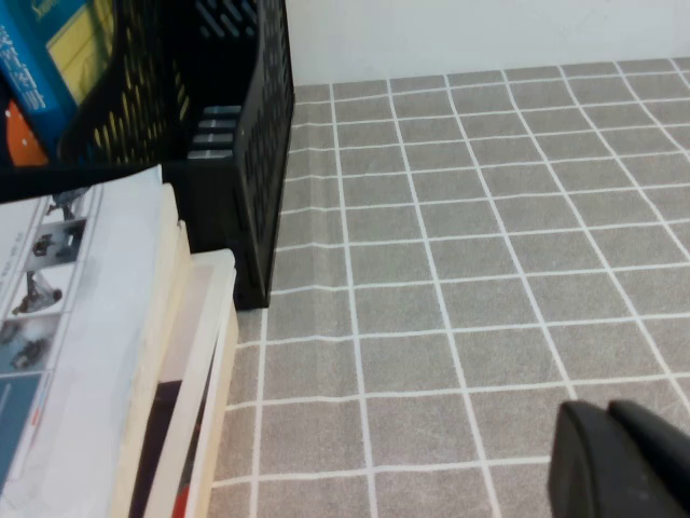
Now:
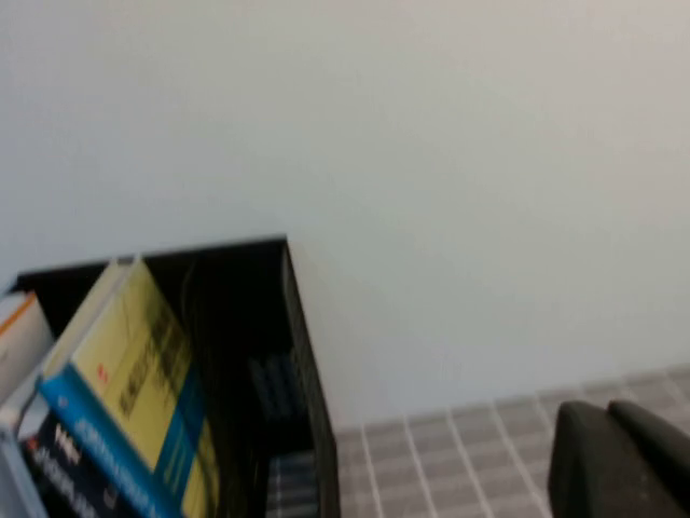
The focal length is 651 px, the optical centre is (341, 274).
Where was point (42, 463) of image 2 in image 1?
out of view
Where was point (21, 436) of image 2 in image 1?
out of view
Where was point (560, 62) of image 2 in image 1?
out of view
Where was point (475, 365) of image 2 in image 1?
[491, 13]
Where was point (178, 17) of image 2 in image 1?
out of view
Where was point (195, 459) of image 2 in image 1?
[85, 11]
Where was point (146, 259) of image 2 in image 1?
out of view
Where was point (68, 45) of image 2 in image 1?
out of view
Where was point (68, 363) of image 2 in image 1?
out of view
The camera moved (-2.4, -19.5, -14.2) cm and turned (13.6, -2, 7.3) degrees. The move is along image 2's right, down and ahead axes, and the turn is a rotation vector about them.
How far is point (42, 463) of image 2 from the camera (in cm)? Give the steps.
Match in image 1: out of view, so can't triangulate
Depth by eye ≈ 42.4 cm
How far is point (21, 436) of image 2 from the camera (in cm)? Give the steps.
Match in image 1: out of view, so can't triangulate
Depth by eye ≈ 42.0 cm
